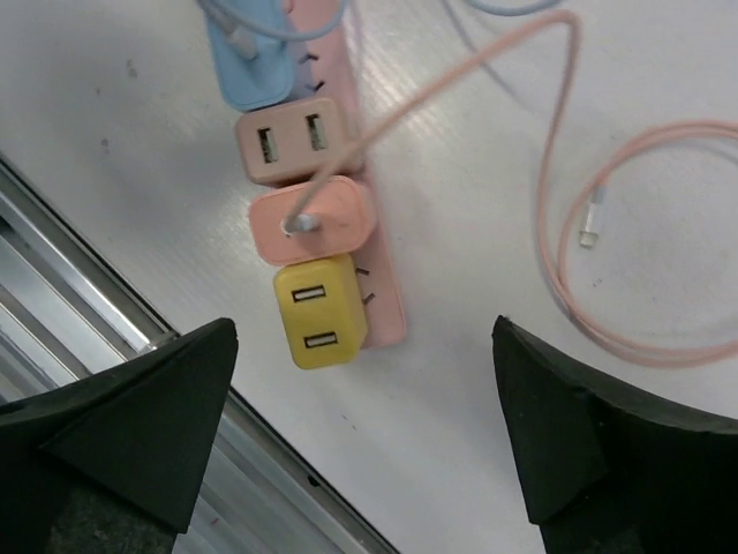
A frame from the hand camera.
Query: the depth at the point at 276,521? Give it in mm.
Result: 259 mm
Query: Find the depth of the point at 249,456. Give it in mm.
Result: 255 mm
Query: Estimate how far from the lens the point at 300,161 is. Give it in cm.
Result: 16.1 cm
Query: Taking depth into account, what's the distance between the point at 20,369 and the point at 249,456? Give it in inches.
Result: 5.6 in
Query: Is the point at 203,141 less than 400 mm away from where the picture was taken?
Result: Yes
